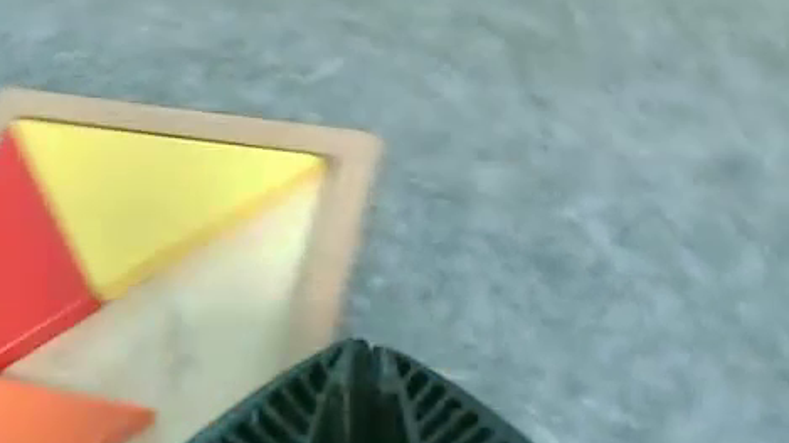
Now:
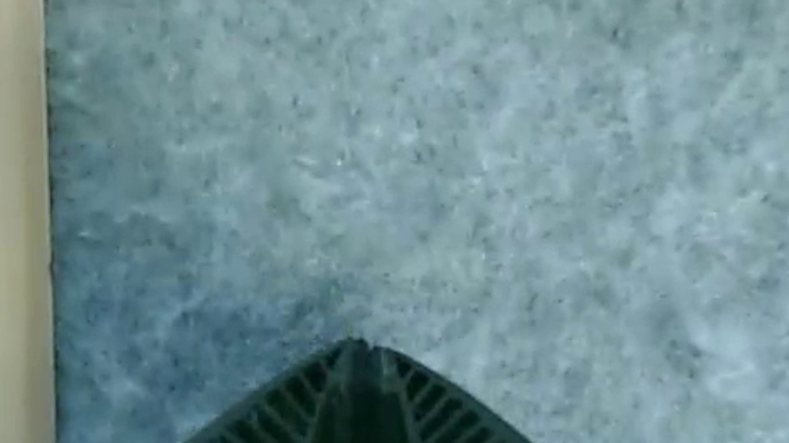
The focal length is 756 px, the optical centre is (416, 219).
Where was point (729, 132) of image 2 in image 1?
out of view
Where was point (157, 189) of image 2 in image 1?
hidden
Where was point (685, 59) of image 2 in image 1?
out of view
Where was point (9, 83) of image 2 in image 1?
[327, 286]
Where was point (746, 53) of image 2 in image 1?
out of view
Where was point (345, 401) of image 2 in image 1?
on the gripper
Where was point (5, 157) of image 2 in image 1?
[309, 340]
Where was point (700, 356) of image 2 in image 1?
out of view
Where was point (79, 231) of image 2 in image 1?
hidden
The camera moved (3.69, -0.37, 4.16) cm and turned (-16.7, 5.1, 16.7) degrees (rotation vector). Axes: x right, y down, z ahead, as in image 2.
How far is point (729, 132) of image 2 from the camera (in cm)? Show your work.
Match in image 1: out of view, so can't triangulate
Estimated depth ~ 14.2 cm
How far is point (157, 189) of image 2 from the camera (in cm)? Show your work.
Match in image 1: hidden, so can't triangulate
Estimated depth ~ 15.0 cm
